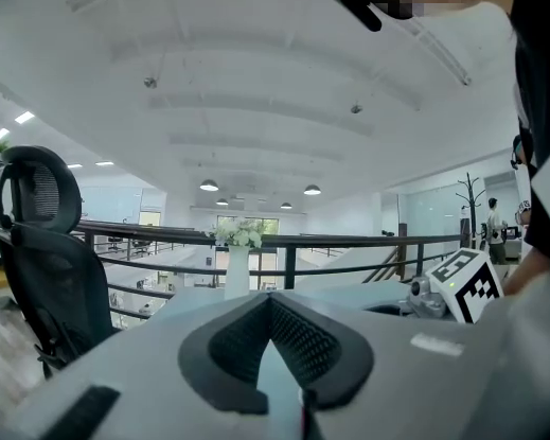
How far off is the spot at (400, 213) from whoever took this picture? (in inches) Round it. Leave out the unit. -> 176
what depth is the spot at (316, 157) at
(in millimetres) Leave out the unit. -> 4810
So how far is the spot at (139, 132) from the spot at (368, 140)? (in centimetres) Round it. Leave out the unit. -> 568
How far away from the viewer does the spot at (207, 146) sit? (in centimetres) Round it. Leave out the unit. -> 420
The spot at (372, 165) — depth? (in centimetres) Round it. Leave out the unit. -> 445
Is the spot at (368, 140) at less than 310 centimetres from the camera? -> No
